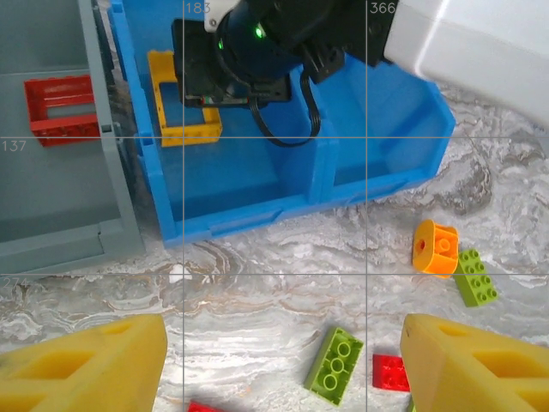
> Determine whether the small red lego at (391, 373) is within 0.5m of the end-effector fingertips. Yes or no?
yes
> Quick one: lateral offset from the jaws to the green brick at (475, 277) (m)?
right: 0.228
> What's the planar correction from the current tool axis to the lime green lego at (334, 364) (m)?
right: 0.051, down: 0.206
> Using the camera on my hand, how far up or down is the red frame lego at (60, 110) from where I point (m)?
up: 0.010
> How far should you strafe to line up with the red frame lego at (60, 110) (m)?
left: 0.240
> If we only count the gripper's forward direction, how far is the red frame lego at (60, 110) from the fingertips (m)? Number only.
0.297
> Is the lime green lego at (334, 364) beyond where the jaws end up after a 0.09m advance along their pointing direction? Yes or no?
yes
